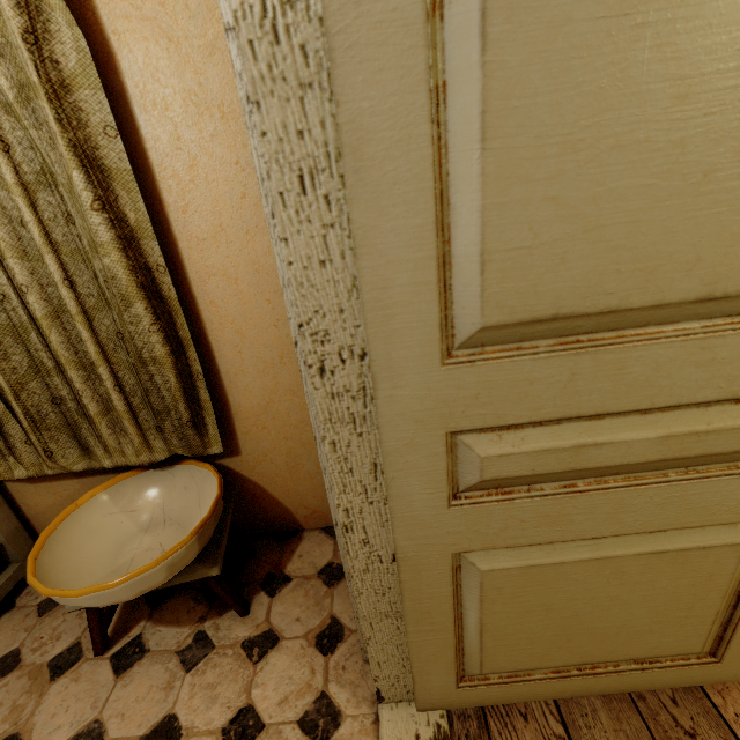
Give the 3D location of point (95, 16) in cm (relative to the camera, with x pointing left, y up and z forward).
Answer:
(85, 110, 115)

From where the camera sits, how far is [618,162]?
22.9 inches

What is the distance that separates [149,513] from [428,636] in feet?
4.53

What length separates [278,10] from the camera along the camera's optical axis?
1.71 ft

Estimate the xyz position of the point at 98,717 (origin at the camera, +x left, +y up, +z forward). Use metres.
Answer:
(1.00, -1.28, 1.36)

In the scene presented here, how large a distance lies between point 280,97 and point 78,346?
4.75ft

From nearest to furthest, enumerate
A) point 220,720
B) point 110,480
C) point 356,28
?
point 356,28 → point 220,720 → point 110,480

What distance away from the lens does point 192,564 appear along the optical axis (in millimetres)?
1511

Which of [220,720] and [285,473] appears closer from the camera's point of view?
[220,720]

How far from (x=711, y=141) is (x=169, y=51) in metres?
1.48

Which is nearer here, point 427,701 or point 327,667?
point 427,701

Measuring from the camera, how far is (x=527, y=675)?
1191mm

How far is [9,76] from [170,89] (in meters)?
0.44

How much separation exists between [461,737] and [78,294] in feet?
6.67

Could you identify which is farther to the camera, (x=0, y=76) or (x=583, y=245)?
(x=0, y=76)

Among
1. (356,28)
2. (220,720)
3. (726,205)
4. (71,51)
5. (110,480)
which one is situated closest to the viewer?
(356,28)

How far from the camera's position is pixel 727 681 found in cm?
121

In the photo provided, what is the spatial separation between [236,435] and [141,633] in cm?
93

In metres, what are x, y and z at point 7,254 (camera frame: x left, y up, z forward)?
(1.29, 0.41, 1.32)

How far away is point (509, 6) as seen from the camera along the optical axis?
50cm

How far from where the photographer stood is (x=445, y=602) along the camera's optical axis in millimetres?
1011

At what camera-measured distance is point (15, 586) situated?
194 centimetres

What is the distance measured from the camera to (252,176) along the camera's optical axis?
1.34 meters
